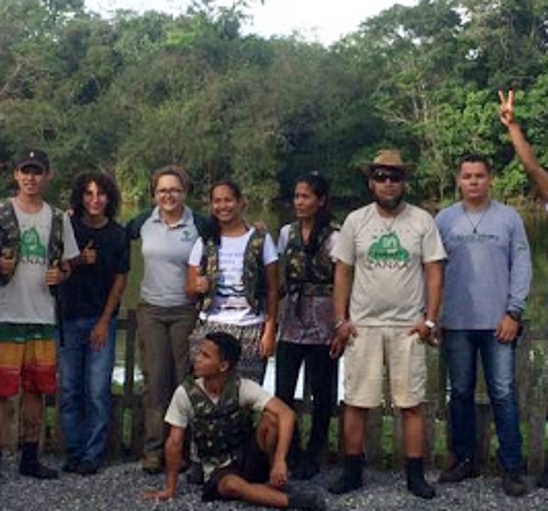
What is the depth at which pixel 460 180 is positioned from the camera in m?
6.59

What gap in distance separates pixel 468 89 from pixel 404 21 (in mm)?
4912

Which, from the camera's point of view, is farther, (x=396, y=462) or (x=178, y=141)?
(x=178, y=141)

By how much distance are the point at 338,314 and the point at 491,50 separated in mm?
41838

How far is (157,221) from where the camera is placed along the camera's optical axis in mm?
6913

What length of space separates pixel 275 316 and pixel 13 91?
4081 cm

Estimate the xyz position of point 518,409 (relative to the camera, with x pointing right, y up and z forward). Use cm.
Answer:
(133, -83, 665)

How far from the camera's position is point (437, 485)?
6620 mm

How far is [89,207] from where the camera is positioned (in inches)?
267

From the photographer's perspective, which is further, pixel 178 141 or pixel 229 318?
pixel 178 141

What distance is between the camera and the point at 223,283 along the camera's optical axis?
21.7ft

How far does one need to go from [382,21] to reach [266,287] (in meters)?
45.0

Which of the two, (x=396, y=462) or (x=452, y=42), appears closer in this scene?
(x=396, y=462)

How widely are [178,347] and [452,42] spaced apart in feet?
139

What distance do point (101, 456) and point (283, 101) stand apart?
124 ft

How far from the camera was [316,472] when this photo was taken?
689 cm

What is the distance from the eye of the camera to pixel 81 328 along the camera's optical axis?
696 cm

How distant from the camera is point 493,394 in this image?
6533mm

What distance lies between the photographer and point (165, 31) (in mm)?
56361

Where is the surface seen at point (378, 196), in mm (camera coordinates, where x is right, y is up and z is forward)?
(544, 307, 6388)

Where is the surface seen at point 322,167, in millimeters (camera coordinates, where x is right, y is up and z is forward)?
(1770, 3194, 44620)
